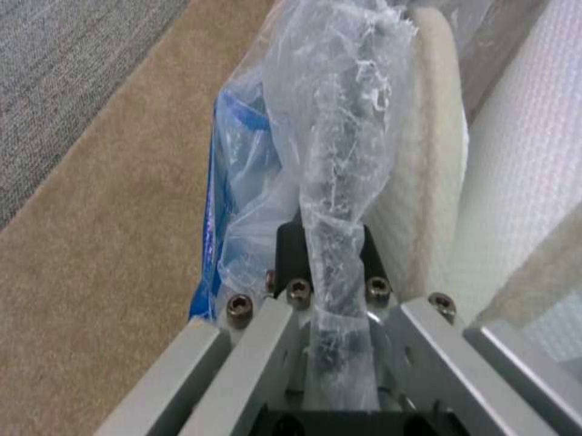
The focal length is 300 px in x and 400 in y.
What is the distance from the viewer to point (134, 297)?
350 mm

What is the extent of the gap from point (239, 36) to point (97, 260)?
405mm

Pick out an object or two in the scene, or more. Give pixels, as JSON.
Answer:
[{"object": "slipper", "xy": [425, 158]}]

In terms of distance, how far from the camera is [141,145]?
17.01 inches

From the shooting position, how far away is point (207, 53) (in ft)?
1.77

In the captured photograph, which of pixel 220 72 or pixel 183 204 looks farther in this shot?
pixel 220 72

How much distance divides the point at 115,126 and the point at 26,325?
0.23 metres

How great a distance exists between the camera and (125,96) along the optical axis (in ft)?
1.50

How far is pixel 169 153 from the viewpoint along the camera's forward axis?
438mm

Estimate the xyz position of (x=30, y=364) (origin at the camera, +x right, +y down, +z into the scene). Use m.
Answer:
(-0.269, 0.112, 0.301)

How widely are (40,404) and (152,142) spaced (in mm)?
273

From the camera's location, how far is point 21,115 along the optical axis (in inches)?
15.97

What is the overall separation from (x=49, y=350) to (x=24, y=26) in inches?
15.95

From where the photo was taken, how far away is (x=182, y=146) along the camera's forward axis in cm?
44.9

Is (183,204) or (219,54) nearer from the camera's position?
(183,204)

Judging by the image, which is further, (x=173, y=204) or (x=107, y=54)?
(x=107, y=54)

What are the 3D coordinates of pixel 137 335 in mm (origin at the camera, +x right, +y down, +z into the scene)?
(-175, 99, 335)

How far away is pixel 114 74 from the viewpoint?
471 millimetres
